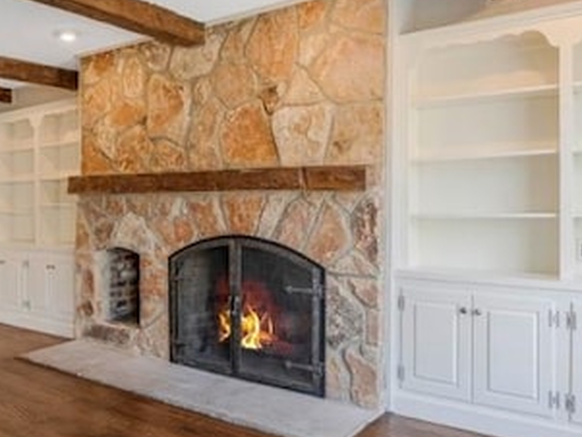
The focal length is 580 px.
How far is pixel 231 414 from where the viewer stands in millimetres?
3574

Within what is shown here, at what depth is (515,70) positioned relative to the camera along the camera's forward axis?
3.90 m

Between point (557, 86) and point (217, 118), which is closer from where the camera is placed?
point (557, 86)

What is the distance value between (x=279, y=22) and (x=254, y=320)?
2.14 meters

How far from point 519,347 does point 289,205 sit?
155 cm

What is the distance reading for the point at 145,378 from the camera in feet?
13.7

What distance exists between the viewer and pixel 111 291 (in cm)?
516

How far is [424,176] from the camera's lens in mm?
4135

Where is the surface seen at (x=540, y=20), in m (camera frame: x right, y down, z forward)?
(1.33, -1.10, 3.54)

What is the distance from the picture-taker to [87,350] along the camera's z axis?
189 inches

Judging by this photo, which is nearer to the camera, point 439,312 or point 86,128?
point 439,312

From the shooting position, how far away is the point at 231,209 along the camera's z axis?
4266 millimetres

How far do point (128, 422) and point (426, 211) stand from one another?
2.31 m

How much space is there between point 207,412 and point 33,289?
3013 millimetres

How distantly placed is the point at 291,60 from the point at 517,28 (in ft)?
4.40

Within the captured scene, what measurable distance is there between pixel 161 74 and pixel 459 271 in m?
2.65

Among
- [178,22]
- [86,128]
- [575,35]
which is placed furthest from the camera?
[86,128]

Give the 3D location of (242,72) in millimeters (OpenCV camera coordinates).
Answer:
(-374, -1076, 4251)

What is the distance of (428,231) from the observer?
13.6ft

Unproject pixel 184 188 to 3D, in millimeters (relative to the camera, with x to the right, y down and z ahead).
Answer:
(-829, -231, 4375)

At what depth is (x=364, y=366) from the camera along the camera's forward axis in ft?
12.6

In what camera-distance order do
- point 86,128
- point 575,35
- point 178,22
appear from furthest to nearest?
point 86,128 → point 178,22 → point 575,35
